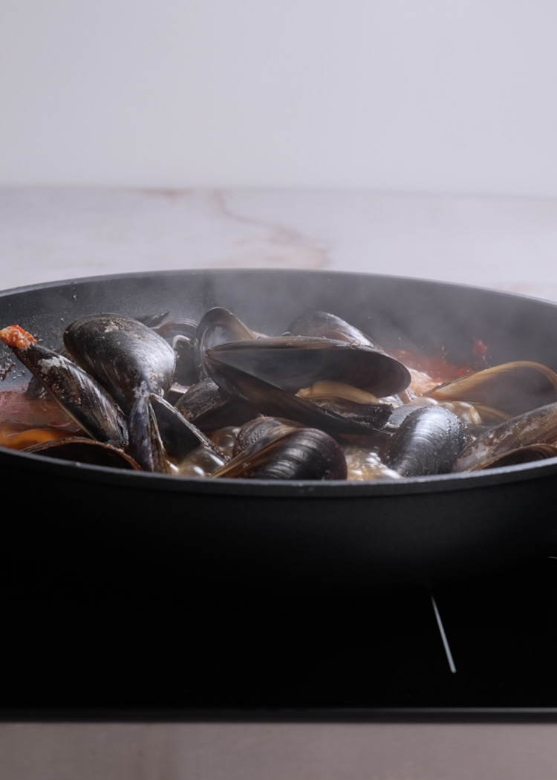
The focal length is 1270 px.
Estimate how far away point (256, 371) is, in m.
0.45
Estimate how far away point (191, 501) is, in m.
0.34
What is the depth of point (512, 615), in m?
0.38
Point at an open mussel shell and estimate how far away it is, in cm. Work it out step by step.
Location: (313, 362)
Opposite edges: (207, 352), (408, 374)
Size in the image = sqrt((408 - 207)^2 + (374 - 352)^2) = 202 px
Real size ≈ 7.2 cm
Depth = focal length * real size / size in the image = 1270 * 7.2 / 202 = 45.3 cm
